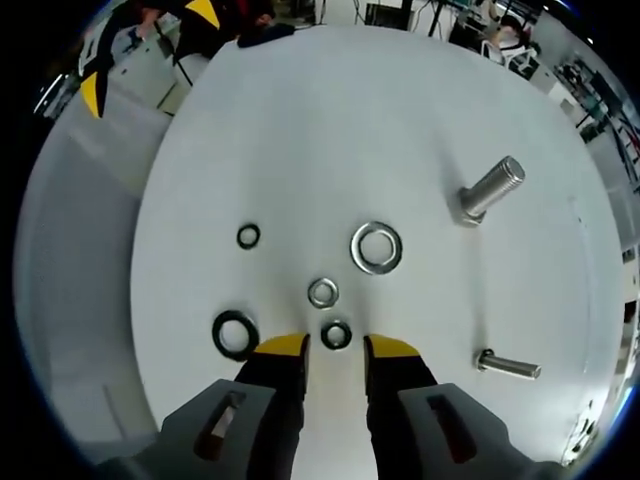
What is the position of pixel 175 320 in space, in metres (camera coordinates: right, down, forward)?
(-0.114, 0.058, 0.123)

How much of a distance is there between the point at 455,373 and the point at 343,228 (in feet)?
0.438

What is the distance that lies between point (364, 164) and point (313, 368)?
0.148m

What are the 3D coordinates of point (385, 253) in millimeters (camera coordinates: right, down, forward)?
(38, 6, 134)

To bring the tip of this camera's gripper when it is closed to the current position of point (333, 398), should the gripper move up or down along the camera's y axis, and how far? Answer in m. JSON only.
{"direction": "down", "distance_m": 0.036}

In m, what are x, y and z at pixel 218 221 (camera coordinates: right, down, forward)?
(-0.081, -0.017, 0.143)

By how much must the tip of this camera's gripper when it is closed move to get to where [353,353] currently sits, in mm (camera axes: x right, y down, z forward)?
(12, 5, -8)

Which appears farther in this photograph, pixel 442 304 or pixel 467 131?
pixel 467 131

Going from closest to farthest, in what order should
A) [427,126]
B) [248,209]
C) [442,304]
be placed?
[442,304] → [248,209] → [427,126]

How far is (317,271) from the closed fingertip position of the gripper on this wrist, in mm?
46

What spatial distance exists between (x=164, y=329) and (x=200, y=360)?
4.1cm

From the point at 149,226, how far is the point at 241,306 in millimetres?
123

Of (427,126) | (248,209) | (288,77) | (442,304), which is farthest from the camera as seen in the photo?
(288,77)

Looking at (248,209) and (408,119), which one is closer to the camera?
(248,209)

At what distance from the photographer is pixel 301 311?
0.125 m

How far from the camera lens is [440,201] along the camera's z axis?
0.145 m

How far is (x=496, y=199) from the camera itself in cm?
10.4

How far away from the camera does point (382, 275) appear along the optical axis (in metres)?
0.131

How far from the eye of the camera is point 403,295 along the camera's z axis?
12.7 centimetres

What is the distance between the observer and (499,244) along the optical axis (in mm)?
135

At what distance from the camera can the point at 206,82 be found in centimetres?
20.5

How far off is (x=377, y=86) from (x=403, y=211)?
16.1 centimetres

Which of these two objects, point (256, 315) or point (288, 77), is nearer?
point (256, 315)

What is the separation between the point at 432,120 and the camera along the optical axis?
0.562ft

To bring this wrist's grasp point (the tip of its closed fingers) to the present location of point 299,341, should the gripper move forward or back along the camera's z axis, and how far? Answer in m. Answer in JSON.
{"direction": "back", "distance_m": 0.033}

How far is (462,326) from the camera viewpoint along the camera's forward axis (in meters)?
0.119
